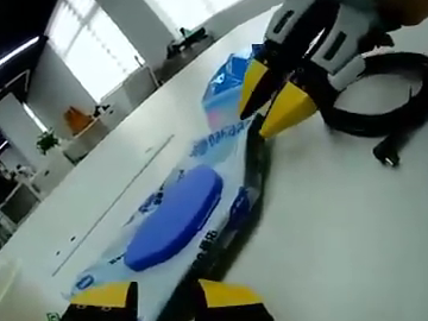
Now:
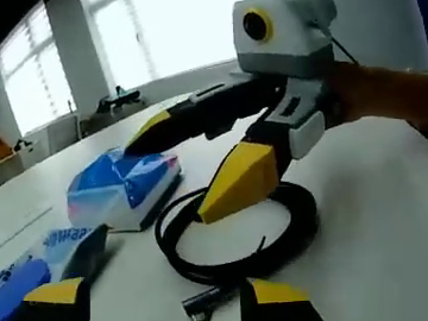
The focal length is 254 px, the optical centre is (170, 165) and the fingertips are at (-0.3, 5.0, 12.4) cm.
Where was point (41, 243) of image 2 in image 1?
[187, 156]
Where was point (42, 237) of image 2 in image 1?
[186, 151]
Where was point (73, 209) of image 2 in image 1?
[212, 115]
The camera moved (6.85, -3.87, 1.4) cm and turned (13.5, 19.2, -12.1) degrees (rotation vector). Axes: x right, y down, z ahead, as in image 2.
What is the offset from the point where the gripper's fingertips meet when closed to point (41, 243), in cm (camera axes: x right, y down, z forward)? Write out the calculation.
Same point in image 1: (187, 156)
Lens distortion: too large to triangulate
Depth by eye ≈ 25.1 cm
Right of the camera ≈ -14.7 cm
Down from the camera ≈ 8.8 cm
From the fingertips = (right, down, depth) − fingertips = (-14.7, 8.8, 25.1) − (-0.3, 5.0, 12.4) = (-14.4, 3.8, 12.7) cm
If I closed now, would that point be between the fingertips? no
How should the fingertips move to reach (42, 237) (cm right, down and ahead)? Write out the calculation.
Same point in image 1: (186, 151)
Lens distortion: too large to triangulate
Depth by eye ≈ 26.2 cm
Right of the camera ≈ -15.1 cm
Down from the camera ≈ 8.4 cm
From the fingertips = (right, down, depth) − fingertips = (-15.1, 8.4, 26.2) − (-0.3, 5.0, 12.4) = (-14.8, 3.4, 13.8) cm
If I closed now, would that point be between the fingertips? no
